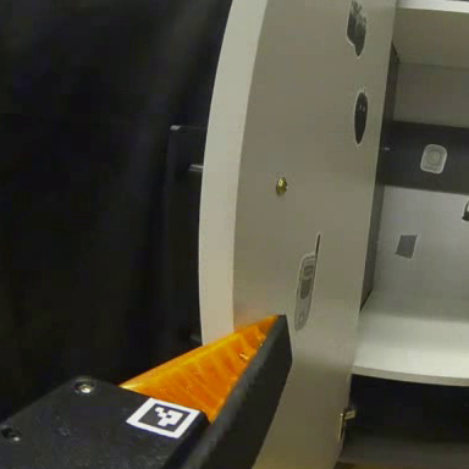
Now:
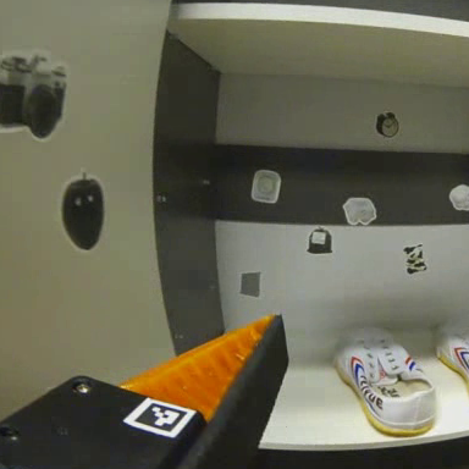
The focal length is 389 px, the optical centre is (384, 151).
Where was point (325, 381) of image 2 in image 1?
[458, 333]
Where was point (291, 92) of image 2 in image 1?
[460, 81]
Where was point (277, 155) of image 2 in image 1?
[445, 133]
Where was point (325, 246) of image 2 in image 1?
out of view
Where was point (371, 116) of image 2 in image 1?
out of view
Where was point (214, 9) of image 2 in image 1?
[420, 2]
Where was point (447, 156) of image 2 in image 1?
out of view
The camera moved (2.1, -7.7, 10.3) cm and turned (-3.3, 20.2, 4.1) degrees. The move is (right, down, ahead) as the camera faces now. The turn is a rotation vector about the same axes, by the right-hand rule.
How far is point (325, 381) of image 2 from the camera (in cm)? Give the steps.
Same point in image 1: (458, 333)
Lens distortion: too large to triangulate
Depth by eye ≈ 42.9 cm
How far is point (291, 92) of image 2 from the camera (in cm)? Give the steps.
Same point in image 1: (460, 81)
Lens distortion: too large to triangulate
Depth by eye ≈ 52.4 cm
